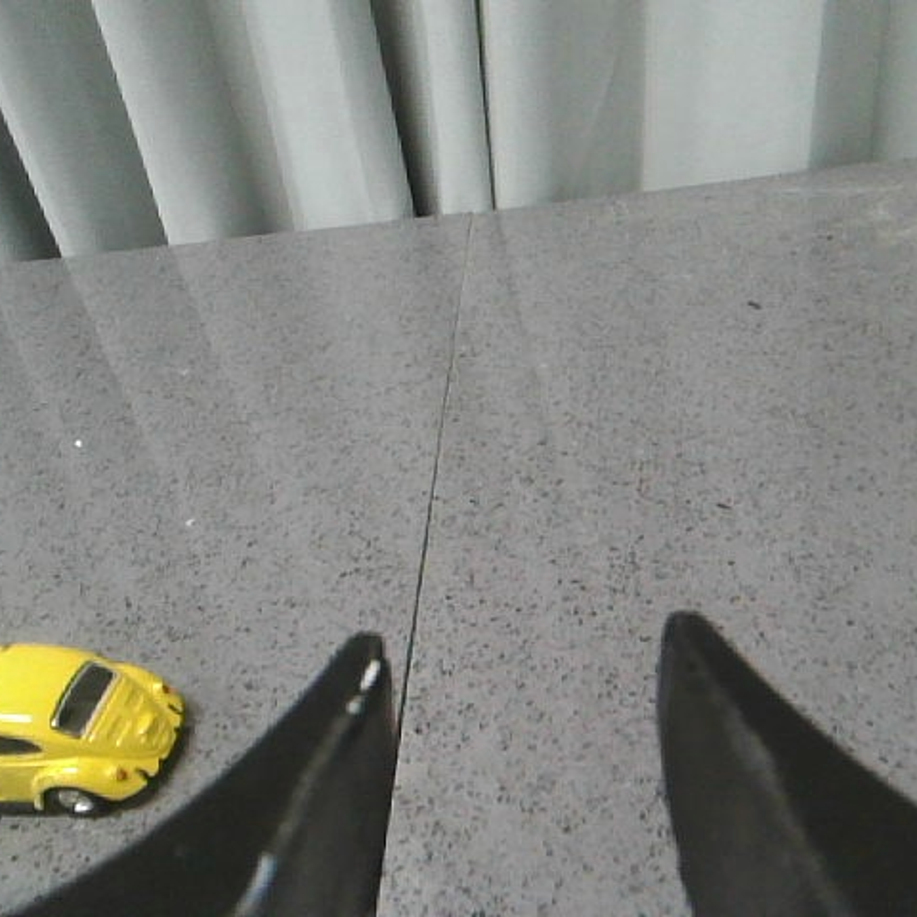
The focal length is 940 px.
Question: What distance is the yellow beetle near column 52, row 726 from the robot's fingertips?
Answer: approx. 9.2 inches

